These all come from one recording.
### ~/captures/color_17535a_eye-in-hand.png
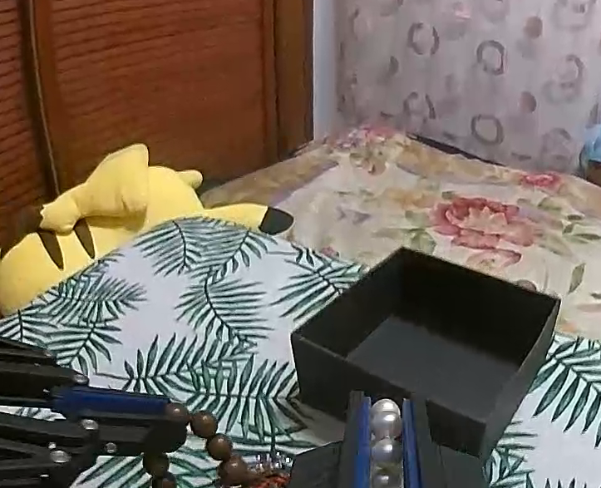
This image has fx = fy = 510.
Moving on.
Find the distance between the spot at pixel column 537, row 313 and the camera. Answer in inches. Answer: Roughly 12.4 inches
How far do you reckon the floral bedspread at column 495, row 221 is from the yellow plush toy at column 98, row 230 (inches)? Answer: Roughly 34.4 inches
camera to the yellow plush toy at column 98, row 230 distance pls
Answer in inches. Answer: Roughly 31.0 inches
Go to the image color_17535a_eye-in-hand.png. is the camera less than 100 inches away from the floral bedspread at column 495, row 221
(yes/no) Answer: Yes
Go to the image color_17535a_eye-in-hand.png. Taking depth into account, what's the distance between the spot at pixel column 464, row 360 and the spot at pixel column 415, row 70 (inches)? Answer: Roughly 81.3 inches
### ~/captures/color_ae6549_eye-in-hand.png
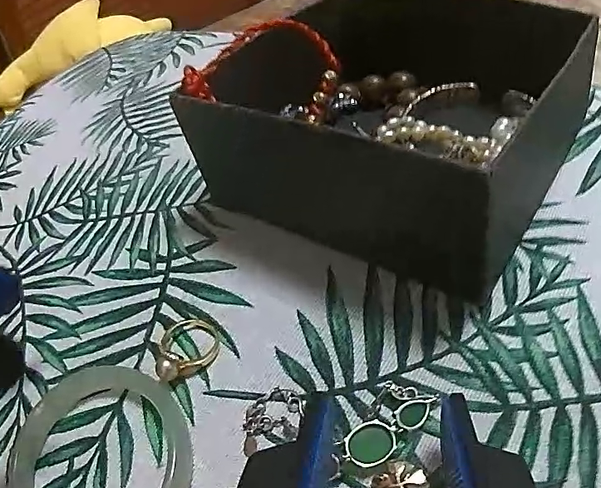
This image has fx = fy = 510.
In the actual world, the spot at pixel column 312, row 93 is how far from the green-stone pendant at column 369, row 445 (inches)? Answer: Roughly 6.8 inches
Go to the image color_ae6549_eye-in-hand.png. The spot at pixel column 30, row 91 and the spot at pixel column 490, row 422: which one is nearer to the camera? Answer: The spot at pixel column 490, row 422
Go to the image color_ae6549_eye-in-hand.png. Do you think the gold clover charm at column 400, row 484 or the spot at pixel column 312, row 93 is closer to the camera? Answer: The gold clover charm at column 400, row 484
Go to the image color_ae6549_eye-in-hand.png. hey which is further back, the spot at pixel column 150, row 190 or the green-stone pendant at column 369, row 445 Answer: The spot at pixel column 150, row 190
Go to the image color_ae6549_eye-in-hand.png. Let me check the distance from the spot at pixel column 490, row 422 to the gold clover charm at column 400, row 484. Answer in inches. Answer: Roughly 1.2 inches
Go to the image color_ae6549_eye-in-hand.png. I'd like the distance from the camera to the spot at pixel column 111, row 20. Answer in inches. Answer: Roughly 27.3 inches
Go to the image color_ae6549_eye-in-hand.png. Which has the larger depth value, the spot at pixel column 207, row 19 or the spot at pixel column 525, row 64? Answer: The spot at pixel column 207, row 19
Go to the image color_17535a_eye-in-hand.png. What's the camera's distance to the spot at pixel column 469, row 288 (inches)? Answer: Roughly 13.7 inches
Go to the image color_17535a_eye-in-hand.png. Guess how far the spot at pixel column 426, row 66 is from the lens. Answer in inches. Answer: Roughly 84.1 inches
